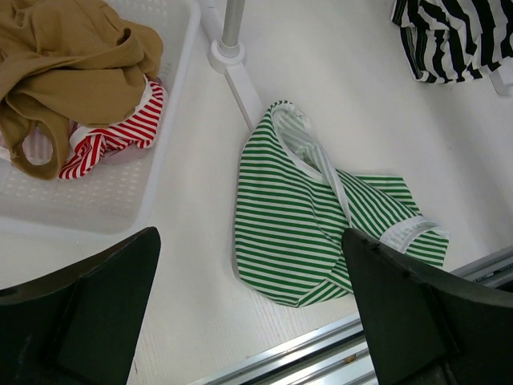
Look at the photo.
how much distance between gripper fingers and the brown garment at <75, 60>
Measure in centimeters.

31.7 centimeters.

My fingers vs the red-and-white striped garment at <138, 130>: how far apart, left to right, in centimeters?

Left: 14.7 centimeters.

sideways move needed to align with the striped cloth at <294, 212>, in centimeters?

Right: 5.1 centimeters.

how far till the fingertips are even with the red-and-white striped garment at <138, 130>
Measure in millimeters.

227 millimeters.

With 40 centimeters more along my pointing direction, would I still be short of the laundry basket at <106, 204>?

No.

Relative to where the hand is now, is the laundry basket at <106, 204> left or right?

Left.

